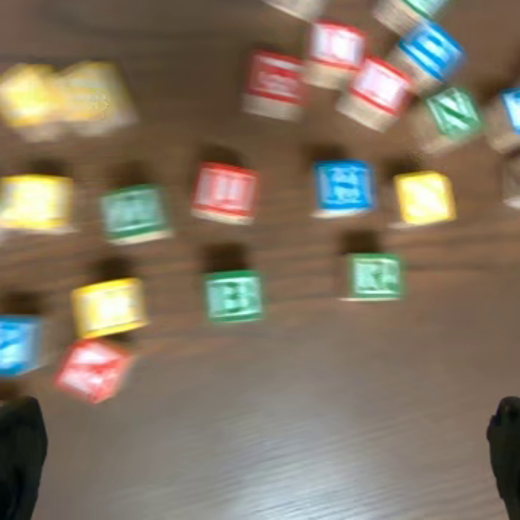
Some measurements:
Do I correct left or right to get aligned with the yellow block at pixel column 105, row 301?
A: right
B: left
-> B
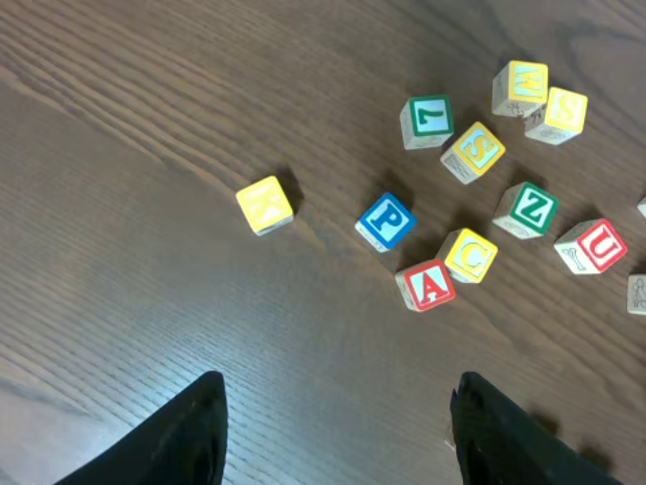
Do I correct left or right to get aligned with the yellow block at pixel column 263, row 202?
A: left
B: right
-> A
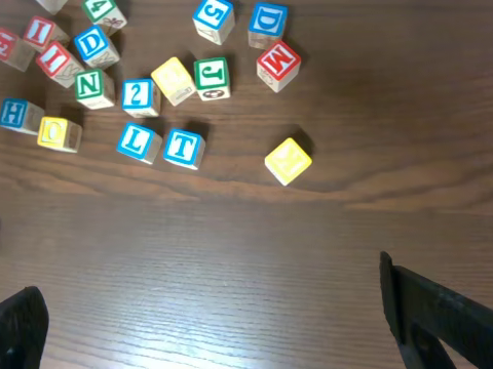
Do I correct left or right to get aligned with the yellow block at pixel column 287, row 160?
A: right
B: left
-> A
